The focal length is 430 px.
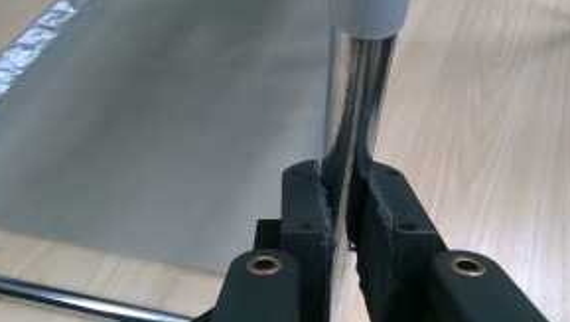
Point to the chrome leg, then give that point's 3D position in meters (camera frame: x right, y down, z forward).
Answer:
(356, 99), at (0.013, -0.011, 0.080)

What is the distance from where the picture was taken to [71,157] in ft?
0.89

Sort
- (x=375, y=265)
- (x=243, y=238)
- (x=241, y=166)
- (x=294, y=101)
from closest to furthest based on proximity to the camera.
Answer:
(x=375, y=265) < (x=243, y=238) < (x=241, y=166) < (x=294, y=101)

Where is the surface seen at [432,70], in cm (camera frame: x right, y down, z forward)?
(11.0, -6.7, 31.5)

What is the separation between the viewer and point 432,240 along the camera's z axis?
7.6 centimetres

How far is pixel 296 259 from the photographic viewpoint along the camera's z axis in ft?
0.26

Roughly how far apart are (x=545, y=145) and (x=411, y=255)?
0.24 metres

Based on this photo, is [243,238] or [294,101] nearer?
[243,238]

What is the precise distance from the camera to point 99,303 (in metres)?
0.21

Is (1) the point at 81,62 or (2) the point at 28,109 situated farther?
(1) the point at 81,62

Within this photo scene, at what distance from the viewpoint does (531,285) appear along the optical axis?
21.0cm

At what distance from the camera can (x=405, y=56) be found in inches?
12.82

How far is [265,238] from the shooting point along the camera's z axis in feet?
0.29

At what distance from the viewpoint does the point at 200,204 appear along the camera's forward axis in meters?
0.24

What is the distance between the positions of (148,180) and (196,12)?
0.17 m

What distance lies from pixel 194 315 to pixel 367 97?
0.16 meters

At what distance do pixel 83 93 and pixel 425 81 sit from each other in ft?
0.80

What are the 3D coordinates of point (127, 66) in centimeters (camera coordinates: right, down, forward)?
(-11.7, -7.0, 32.4)
